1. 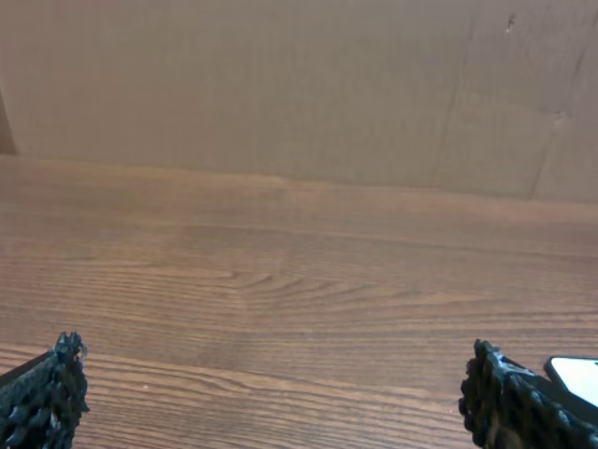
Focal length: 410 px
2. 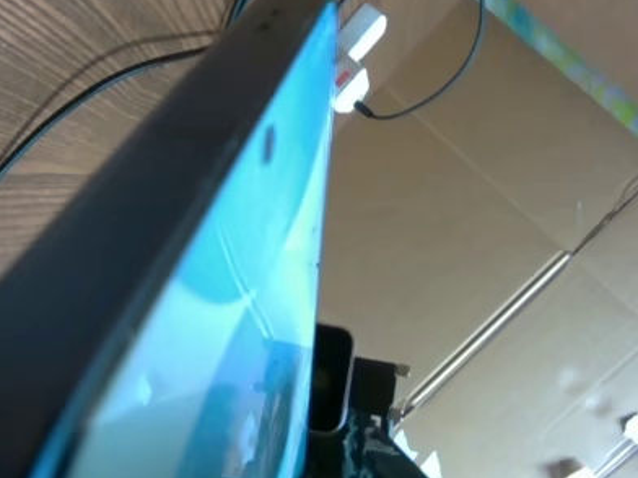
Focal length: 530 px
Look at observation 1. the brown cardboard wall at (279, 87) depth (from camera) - 571 mm
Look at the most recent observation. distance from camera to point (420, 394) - 975 mm
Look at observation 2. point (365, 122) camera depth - 984 mm
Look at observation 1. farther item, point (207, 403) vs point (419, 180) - Point (419, 180)
